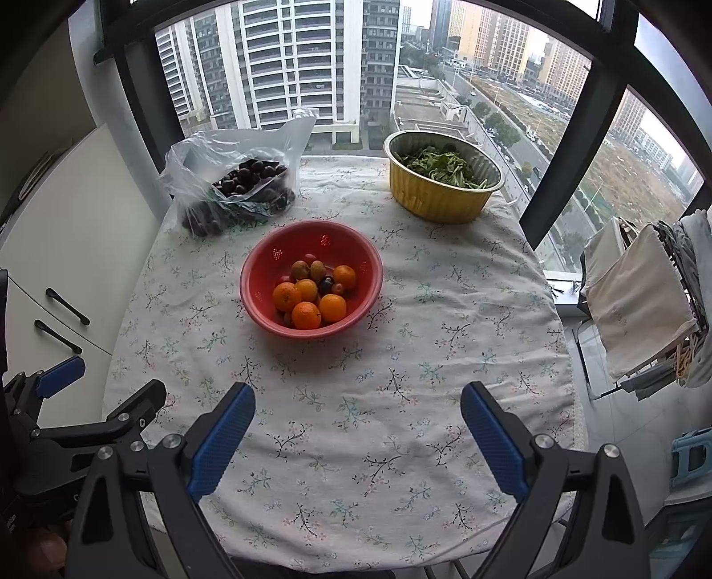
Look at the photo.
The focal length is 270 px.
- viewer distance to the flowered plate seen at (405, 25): No flowered plate visible.
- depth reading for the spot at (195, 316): 38.2 centimetres.
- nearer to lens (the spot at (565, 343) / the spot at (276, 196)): The spot at (565, 343).
